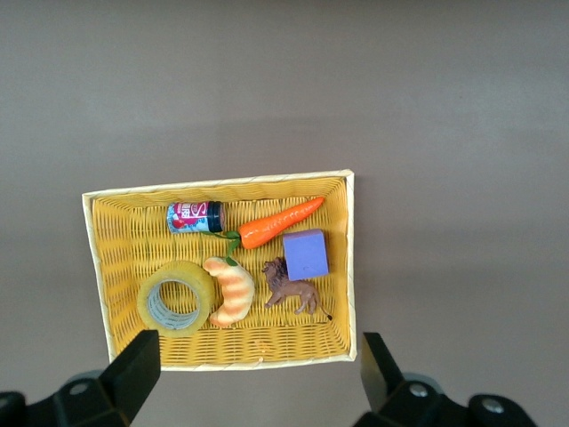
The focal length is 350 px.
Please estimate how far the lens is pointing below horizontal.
82 deg

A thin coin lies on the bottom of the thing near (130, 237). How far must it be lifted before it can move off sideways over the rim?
6.3 centimetres

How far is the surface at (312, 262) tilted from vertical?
88 deg

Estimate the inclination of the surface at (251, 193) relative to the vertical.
25 deg

